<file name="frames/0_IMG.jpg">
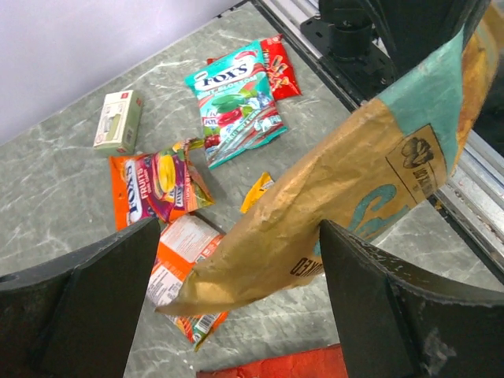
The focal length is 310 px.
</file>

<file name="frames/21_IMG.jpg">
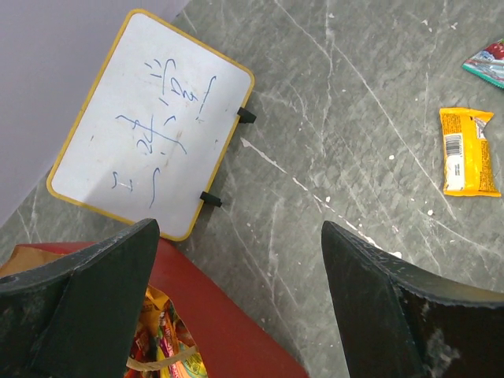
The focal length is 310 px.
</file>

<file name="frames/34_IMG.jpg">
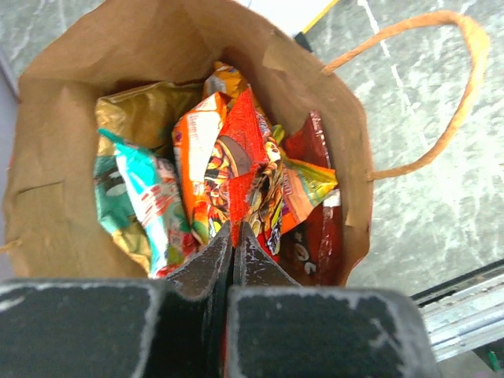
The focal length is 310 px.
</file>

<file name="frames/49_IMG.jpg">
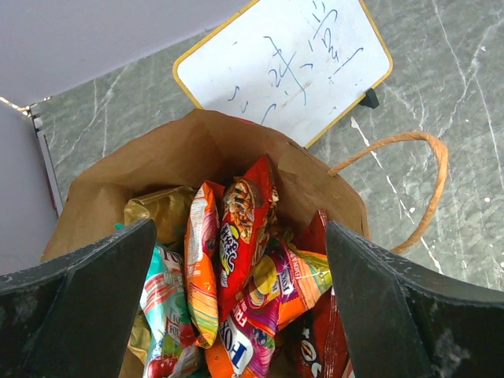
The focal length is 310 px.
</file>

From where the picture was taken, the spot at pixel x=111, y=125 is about 0.54 m away.
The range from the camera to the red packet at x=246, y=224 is 0.28 m.
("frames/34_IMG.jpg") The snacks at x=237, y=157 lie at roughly 0.16 m from the camera.
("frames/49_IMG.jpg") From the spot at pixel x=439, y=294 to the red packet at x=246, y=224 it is 0.22 m.
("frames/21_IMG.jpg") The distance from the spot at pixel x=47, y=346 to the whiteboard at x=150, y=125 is 0.42 m.
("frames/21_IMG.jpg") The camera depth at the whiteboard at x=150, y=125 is 0.46 m.
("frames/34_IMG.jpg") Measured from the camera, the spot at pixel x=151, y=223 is 0.26 m away.
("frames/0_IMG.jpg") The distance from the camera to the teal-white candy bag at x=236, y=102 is 0.46 m.
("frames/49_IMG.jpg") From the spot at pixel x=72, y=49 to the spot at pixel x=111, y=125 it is 0.13 m.
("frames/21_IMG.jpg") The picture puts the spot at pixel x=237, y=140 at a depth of 0.52 m.
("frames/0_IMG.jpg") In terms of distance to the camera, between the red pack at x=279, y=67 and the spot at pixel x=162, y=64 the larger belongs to the spot at pixel x=162, y=64.
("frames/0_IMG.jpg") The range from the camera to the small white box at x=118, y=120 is 0.51 m.
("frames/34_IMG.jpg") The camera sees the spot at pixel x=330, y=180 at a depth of 0.23 m.
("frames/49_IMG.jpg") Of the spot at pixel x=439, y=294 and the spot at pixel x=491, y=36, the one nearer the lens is the spot at pixel x=439, y=294.
